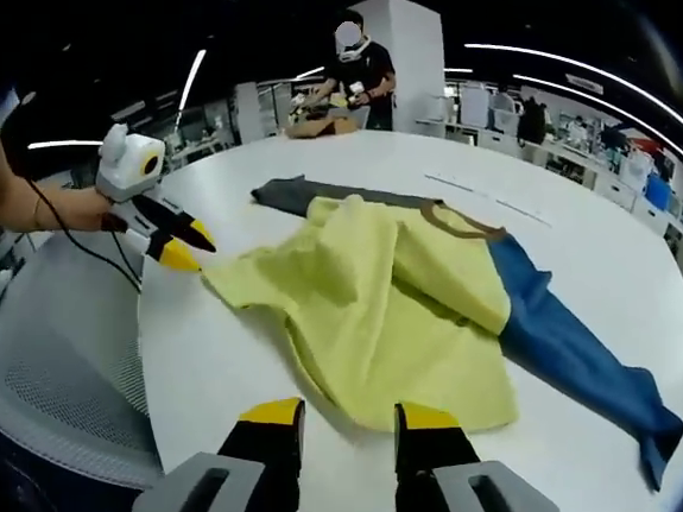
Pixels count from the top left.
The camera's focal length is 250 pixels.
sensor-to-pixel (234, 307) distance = 22.3 cm
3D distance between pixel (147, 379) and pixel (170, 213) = 18.9 cm
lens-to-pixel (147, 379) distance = 16.0 cm
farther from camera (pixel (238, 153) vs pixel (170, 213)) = pixel (238, 153)
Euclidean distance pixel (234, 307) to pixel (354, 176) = 40.5 cm
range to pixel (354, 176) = 53.4 cm
